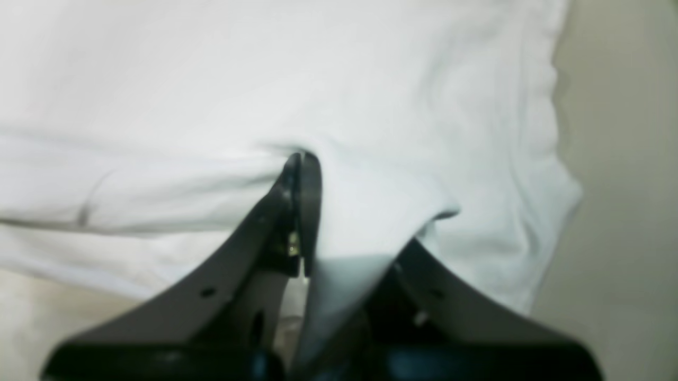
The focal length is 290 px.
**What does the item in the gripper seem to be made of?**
Soft fabric

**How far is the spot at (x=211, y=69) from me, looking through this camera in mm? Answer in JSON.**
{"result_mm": 165}

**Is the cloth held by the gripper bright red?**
No, the cloth is white.

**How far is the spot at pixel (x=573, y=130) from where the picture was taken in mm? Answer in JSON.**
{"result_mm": 186}

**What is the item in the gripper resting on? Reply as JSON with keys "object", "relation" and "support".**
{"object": "white cloth", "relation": "on", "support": "pale surface"}

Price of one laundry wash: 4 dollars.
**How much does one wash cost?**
4 dollars

